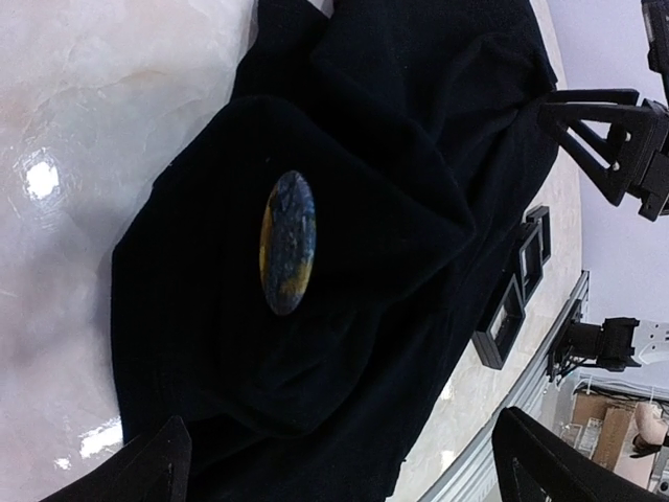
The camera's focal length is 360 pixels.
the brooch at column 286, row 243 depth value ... 10.3 centimeters
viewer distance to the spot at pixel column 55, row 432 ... 10.5 centimeters
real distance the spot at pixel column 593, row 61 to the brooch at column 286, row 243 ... 75.8 centimeters
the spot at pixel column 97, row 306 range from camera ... 11.9 centimeters
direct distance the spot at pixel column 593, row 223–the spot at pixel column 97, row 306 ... 80.9 centimeters
